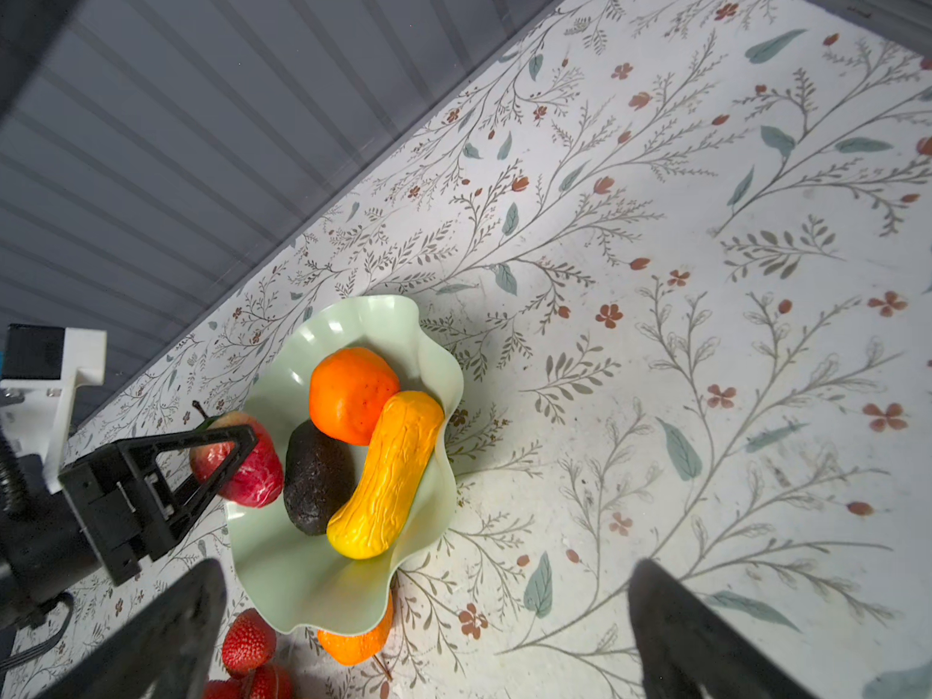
tool tip to the red fruit @ (x=252, y=474), distance please
[a] 48.7 centimeters
[b] 23.8 centimeters
[c] 34.1 centimeters
b
